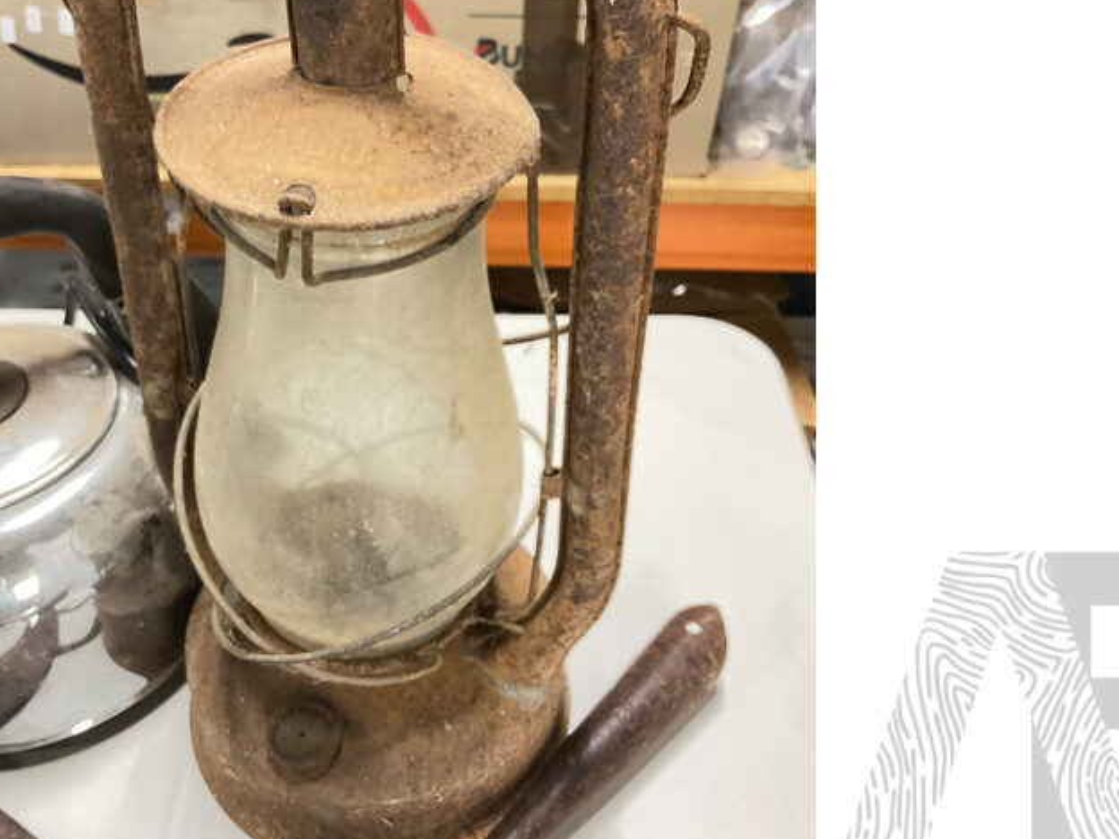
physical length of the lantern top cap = 10.6 centimeters.
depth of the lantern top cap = 42.6 centimeters.
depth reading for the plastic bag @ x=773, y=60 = 84.8 centimeters.
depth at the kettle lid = 57.1 centimeters.
